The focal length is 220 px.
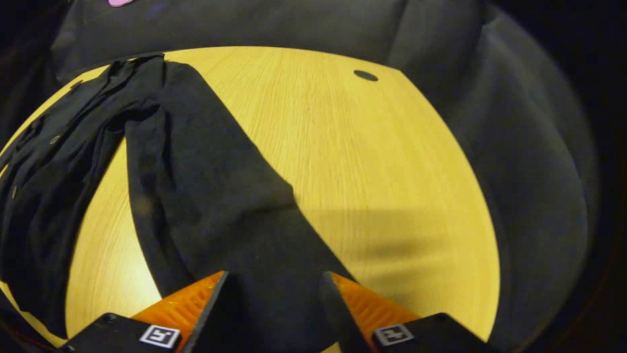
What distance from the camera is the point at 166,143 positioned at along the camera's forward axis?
215 mm

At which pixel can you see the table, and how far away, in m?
[382,168], 0.252 m

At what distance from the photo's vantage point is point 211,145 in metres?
0.23

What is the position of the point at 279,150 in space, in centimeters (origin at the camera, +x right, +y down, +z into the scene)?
(-3.5, -3.2, 23.3)

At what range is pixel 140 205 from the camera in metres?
0.16

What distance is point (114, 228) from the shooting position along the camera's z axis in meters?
0.14

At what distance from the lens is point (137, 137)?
21.3 centimetres

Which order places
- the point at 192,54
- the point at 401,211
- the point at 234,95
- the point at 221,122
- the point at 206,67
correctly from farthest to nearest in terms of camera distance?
the point at 192,54
the point at 206,67
the point at 234,95
the point at 221,122
the point at 401,211

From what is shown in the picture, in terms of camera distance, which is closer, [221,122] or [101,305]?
[101,305]

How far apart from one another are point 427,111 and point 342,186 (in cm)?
32.9

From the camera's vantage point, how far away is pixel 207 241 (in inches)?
6.01

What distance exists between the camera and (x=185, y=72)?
1.110 feet

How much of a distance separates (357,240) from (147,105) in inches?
13.99

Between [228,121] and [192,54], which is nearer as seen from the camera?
[228,121]

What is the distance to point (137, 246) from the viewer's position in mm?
134

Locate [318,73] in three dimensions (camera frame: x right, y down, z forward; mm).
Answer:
(21, -236, 406)

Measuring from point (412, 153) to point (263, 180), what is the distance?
0.680 feet

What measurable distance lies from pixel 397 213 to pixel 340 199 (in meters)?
0.06
